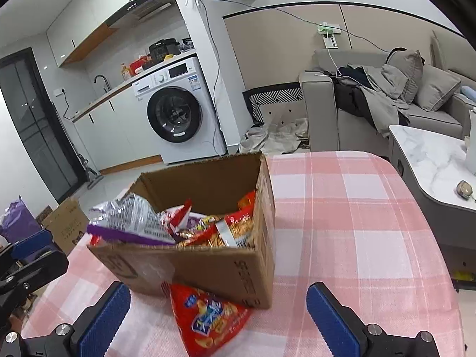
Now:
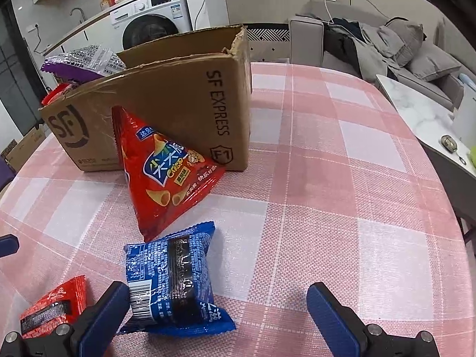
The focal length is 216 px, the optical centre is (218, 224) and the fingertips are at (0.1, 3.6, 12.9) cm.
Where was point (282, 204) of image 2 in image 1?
[298, 337]
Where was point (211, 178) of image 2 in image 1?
[242, 320]
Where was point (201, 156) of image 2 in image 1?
[235, 306]
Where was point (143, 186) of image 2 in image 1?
[191, 337]
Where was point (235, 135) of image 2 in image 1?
[260, 292]
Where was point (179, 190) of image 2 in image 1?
[219, 335]
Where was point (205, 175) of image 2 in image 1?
[238, 319]
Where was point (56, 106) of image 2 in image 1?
[104, 250]
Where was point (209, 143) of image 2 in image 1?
[241, 296]
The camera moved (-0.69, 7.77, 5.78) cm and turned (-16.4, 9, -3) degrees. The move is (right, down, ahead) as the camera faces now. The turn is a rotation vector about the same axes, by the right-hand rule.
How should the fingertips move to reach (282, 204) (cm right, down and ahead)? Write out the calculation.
Same point in image 1: (298, 337)
Lens distortion: too large to triangulate
Depth by eye ≈ 16.8 cm
Right of the camera ≈ 5.2 cm
Down from the camera ≈ -1.6 cm
Offset = (right, down, depth) - fingertips = (5.2, -1.6, 16.8) - (0.1, 3.6, 12.9) = (5.1, -5.2, 3.9) cm
Between the fingers? no
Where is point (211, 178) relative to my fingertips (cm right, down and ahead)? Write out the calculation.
Same point in image 1: (242, 320)
Lens distortion: too large to triangulate
Depth by eye ≈ 18.0 cm
Right of the camera = (x - centre x) × depth / focal length = (211 - 218) × 18.0 / 216 = -0.6 cm
Down from the camera = (y - centre y) × depth / focal length = (178 - 224) × 18.0 / 216 = -3.8 cm
Offset = (right, down, depth) - fingertips = (-0.6, -3.8, 18.0) - (0.1, 3.6, 12.9) = (-0.7, -7.4, 5.1) cm
Between the fingers? no
